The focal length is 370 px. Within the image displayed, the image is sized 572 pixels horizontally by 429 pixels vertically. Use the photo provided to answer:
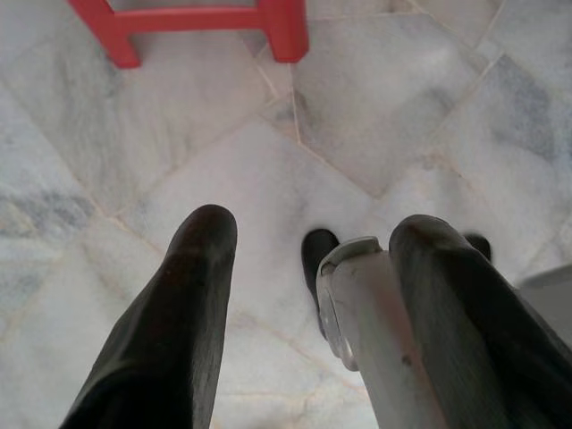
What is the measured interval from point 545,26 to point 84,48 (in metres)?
0.806

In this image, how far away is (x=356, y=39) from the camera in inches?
24.67

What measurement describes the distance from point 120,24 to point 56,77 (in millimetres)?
211

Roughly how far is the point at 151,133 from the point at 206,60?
0.521 feet

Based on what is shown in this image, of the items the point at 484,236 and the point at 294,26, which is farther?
the point at 484,236

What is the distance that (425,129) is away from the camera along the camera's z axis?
2.047 ft

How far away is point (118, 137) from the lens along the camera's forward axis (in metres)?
0.626

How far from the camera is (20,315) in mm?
629

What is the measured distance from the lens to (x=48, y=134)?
2.060 ft

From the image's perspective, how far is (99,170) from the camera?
2.053 ft

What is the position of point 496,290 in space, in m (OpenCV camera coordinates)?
(0.039, 0.014, 0.066)

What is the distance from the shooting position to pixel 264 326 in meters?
0.619

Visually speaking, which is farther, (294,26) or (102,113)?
(102,113)

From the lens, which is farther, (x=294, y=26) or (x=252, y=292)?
(x=252, y=292)

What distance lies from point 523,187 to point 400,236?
0.650 metres

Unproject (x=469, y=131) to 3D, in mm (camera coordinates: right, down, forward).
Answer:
(317, -142, 624)

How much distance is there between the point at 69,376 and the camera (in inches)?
24.73

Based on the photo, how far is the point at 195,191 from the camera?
0.623 metres

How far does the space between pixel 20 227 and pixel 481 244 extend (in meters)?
0.796

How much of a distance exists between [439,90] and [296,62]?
0.830 ft

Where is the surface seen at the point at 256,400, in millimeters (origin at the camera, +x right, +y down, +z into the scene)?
(-51, 322, 620)
